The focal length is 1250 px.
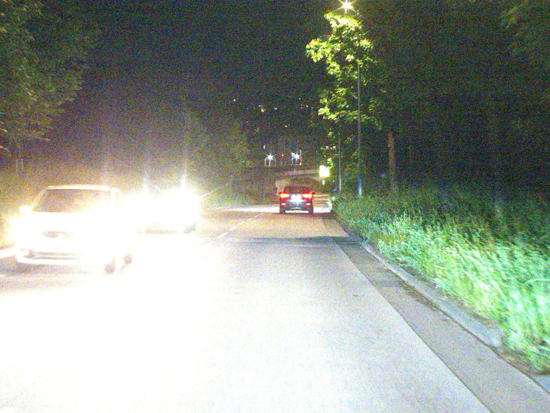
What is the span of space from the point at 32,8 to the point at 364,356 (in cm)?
2004

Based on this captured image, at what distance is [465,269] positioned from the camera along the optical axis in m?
15.5

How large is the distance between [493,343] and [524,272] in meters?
1.46

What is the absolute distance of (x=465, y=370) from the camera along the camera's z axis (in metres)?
10.3

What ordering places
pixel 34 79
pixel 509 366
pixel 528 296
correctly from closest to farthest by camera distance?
pixel 509 366, pixel 528 296, pixel 34 79

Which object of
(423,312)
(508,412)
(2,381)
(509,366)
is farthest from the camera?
(423,312)

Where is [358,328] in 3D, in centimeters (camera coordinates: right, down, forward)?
(89, 130, 1332)

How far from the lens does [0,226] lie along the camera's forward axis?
25599 millimetres

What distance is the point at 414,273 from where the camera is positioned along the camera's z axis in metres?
18.7

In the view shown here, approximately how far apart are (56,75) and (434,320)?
785 inches

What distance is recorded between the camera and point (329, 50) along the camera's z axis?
52.1 meters

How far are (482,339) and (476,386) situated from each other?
9.33 ft

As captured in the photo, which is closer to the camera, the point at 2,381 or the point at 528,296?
the point at 2,381

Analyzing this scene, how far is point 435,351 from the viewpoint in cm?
1151

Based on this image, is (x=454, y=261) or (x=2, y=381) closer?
(x=2, y=381)

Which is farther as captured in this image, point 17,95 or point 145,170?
point 145,170

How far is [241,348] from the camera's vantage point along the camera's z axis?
11.7m

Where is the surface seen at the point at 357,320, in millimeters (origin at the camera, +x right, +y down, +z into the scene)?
(933, 1282, 14136)

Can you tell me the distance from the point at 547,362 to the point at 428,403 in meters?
1.71

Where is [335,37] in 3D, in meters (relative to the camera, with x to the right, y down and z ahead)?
(2.54, -7.09, 52.57)

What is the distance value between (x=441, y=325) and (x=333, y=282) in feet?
19.3

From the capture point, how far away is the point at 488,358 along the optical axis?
36.3ft

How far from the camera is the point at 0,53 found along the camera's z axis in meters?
30.8
